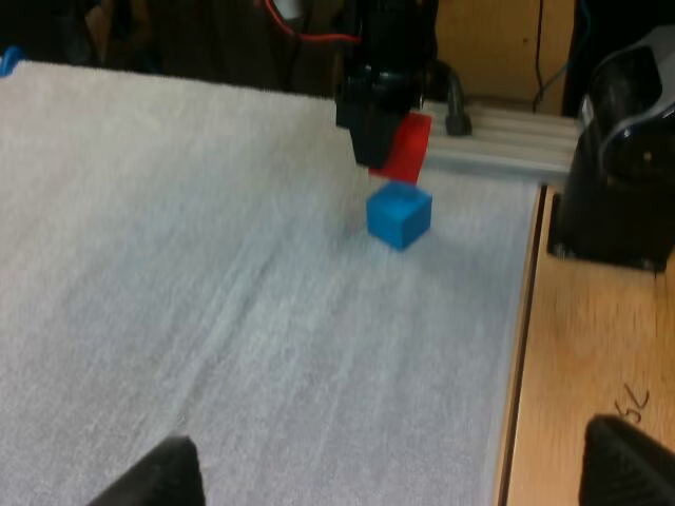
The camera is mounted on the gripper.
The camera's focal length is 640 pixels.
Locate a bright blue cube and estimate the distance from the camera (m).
(x=400, y=214), 0.514 meters
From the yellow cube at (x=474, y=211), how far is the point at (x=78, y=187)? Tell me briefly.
No yellow cube in view, so I can't say.
